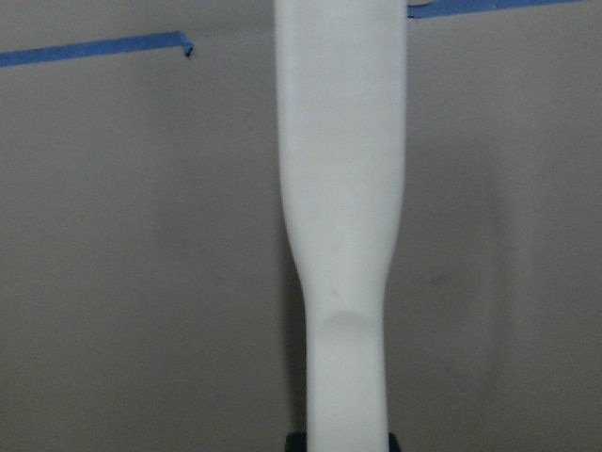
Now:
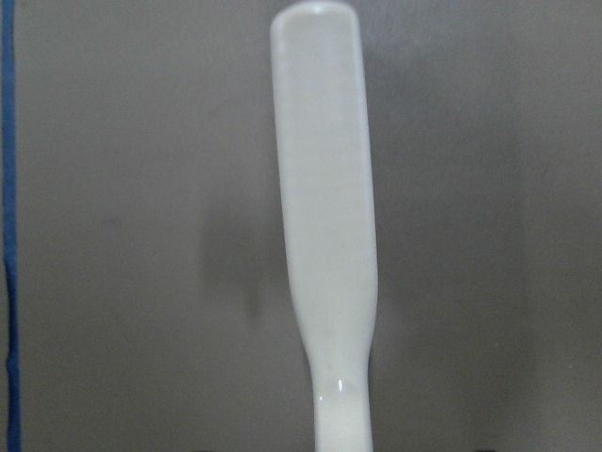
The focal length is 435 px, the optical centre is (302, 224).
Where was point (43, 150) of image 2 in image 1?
hidden
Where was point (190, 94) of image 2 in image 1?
[519, 166]
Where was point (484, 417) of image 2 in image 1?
out of view
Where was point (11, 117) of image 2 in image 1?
hidden
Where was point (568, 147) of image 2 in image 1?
out of view
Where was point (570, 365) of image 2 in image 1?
out of view
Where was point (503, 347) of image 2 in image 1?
out of view
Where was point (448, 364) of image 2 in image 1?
out of view
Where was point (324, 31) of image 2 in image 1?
out of view
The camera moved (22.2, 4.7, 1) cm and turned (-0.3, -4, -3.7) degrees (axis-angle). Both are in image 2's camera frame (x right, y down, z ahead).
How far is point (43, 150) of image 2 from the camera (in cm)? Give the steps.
Same point in image 1: hidden, so can't triangulate
Depth by eye ~ 26.9 cm
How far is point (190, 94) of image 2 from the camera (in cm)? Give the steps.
Same point in image 1: (519, 166)
Lens distortion: small
Corrected for the turn = (519, 166) rotated by (0.3, 4, 3.7) degrees = (562, 177)
Shift in x = 562 - 190 = 372 px
Pixels from centre = 562 - 302 = 260 px
Depth = (focal length * move right - pixels from centre * move ahead) / shift = (435 * 22.2 - 260 * 1) / 372 = (9657 - 260) / 372 = 9397 / 372 = 25.3 cm
